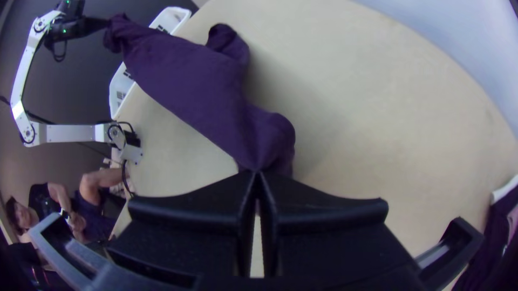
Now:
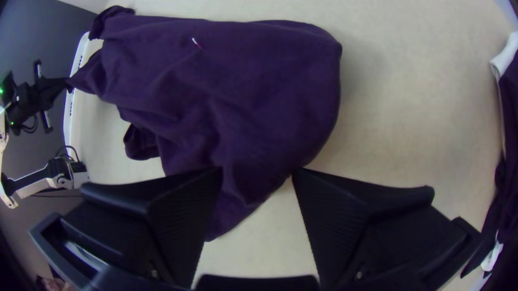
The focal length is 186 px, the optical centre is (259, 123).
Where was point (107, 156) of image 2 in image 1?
[195, 155]
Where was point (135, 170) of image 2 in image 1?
hidden
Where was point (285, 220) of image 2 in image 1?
hidden
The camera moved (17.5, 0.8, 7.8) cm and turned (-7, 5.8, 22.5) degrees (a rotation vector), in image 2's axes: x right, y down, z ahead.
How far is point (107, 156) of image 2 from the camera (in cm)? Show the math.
Match in image 1: (195, 155)
Lens distortion: too large to triangulate
Depth by eye ≈ 28.4 cm
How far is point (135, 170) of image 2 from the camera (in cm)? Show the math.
Match in image 1: hidden, so can't triangulate
Depth by eye ≈ 23.6 cm
